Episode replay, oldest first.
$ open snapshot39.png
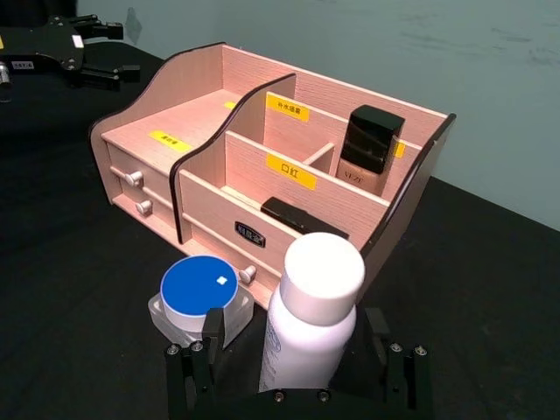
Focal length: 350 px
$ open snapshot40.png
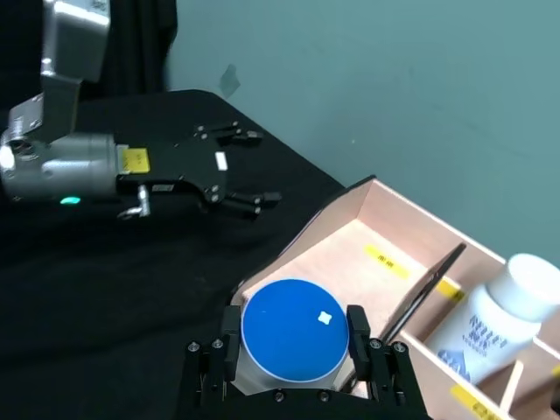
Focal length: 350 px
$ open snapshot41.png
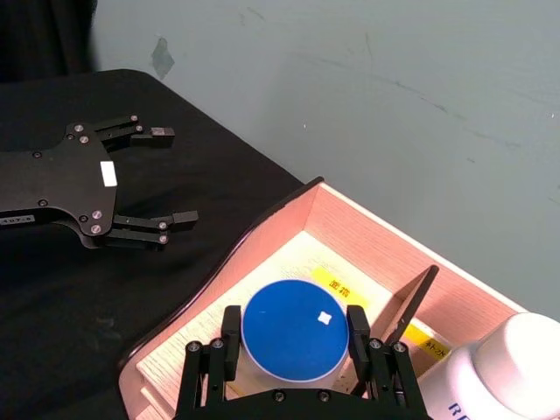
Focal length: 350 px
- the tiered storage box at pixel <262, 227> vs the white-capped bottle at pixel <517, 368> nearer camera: white-capped bottle
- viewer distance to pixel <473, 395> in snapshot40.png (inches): 9.0
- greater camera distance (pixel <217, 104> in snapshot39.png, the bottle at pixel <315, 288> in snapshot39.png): pixel <217, 104> in snapshot39.png
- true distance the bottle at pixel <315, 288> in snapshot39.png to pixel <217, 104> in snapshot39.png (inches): 12.6
